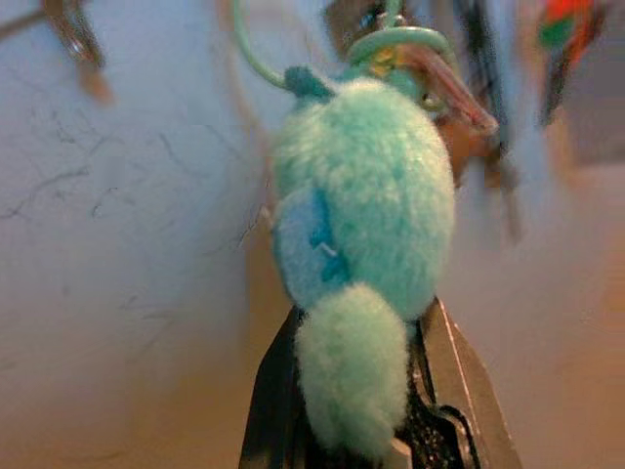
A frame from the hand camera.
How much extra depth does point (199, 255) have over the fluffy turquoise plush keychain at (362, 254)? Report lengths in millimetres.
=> 34
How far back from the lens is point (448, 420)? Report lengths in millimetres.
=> 65
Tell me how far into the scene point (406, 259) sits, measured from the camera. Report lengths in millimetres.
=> 68
